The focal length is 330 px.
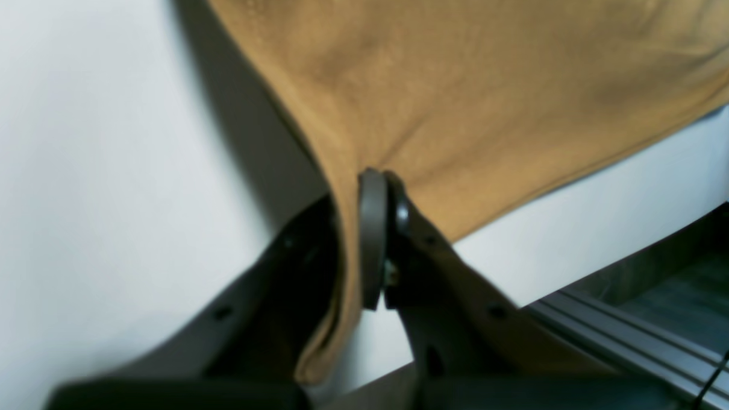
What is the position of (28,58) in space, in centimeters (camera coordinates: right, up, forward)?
(-7.3, 3.2, 6.9)

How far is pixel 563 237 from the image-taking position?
0.176 meters

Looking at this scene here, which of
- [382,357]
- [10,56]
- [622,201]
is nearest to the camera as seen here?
[10,56]

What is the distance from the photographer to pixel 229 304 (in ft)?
0.216

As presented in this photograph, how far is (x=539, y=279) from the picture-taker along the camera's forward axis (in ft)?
0.583

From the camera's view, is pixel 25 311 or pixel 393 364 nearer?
pixel 25 311

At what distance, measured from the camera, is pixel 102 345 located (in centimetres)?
9.2

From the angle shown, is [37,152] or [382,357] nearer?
[37,152]

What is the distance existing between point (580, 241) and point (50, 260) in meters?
0.227

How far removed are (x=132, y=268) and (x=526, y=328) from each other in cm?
9.9

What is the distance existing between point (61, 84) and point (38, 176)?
0.022m

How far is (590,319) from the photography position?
1.020 ft

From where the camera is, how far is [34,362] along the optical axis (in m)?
0.086

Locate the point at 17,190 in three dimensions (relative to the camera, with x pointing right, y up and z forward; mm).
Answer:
(-81, 3, 75)

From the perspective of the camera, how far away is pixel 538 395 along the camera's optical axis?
0.039 metres

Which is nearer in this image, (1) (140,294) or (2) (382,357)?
(1) (140,294)

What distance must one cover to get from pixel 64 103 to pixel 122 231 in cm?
3.3

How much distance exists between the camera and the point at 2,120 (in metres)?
0.070

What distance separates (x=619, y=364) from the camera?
0.883ft

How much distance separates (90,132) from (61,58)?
1.6 cm

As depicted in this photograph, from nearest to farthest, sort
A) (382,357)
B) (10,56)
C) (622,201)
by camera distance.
(10,56) → (382,357) → (622,201)

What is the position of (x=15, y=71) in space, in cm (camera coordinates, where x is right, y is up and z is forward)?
(-7.5, 2.9, 6.9)
